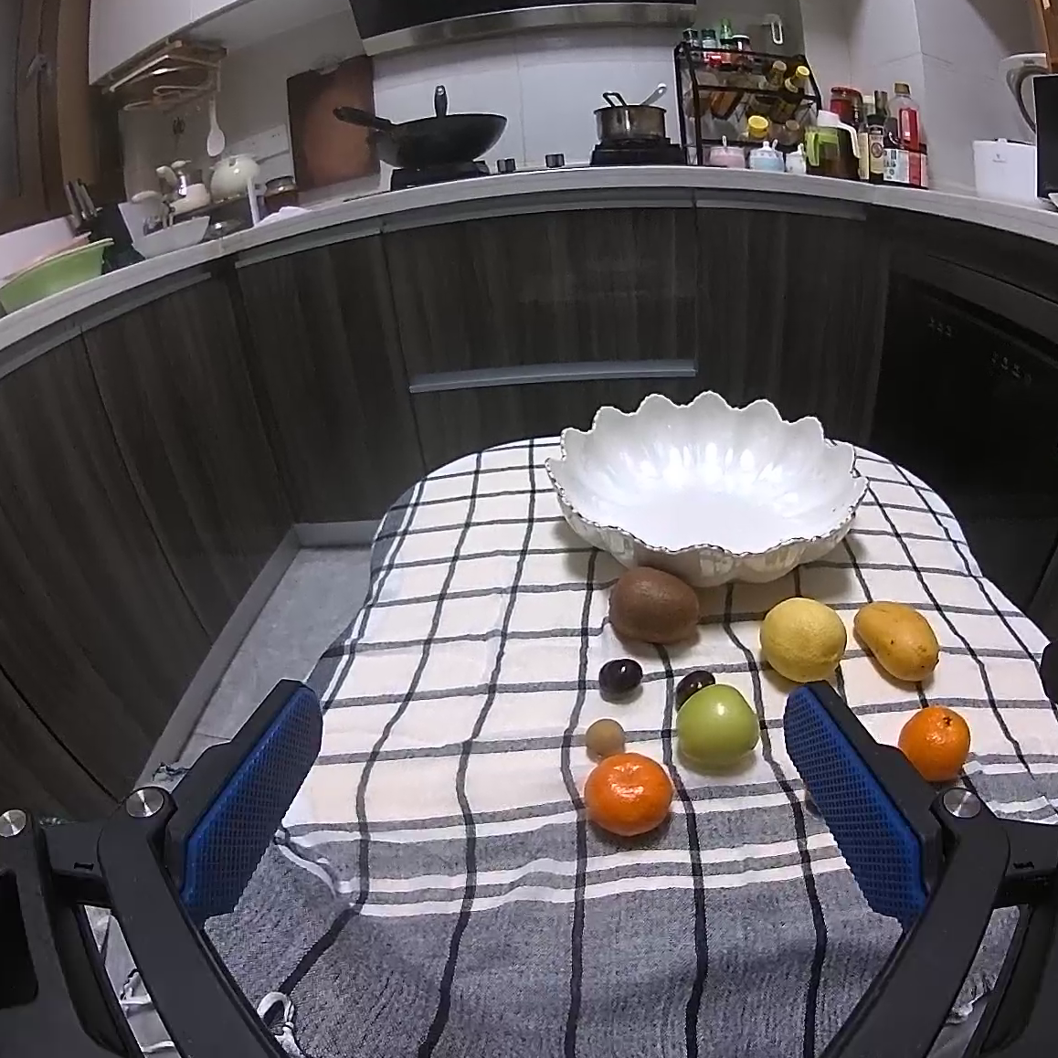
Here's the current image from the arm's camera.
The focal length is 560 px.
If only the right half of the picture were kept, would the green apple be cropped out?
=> no
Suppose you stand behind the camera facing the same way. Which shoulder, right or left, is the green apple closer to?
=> right
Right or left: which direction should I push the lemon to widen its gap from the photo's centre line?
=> right
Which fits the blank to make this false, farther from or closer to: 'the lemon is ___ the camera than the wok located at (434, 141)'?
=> farther from
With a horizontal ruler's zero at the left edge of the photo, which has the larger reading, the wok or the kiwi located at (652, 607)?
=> the kiwi
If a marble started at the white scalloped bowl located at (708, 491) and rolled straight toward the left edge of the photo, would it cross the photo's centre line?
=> yes
